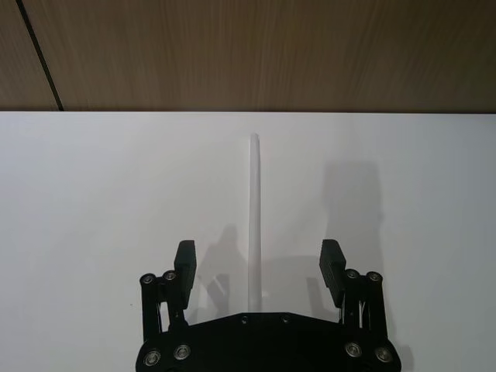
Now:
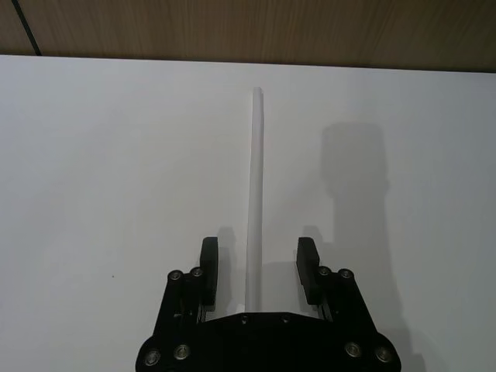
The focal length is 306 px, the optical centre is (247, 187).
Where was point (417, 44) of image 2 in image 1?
[395, 90]
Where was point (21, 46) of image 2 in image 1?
[46, 104]
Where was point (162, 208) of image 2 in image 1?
[171, 242]
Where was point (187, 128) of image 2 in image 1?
[192, 171]
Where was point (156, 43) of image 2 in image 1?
[164, 97]
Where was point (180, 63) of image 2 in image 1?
[185, 113]
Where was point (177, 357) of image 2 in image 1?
on the gripper
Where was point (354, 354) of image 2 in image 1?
on the gripper
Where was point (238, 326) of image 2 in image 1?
on the gripper
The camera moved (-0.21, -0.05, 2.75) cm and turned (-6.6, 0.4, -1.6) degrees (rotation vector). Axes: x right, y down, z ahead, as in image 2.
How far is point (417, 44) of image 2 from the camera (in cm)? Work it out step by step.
In image 1: (395, 90)
Lens distortion: small
Without the rotation = (395, 90) rotated by (6.6, -0.4, 1.6) degrees = (402, 54)
Shift in x = 402 − 417 = -15 px
Pixels from centre = 402 − 247 = 155 px
Depth = (focal length × move right − pixels from centre × move ahead) ÷ shift = (306 × (-0.21) − 155 × 2.75) ÷ (-15) = (-64.26 − 426.25) ÷ (-15) = -490.51 ÷ (-15) = 32.7 cm
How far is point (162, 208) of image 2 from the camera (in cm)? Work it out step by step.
In image 1: (171, 242)
Lens distortion: small
Without the rotation = (171, 242) rotated by (6.6, -0.4, 1.6) degrees = (169, 204)
Shift in x = 169 − 162 = 7 px, too small to triangulate
Estimated depth ≈ 20.4 cm
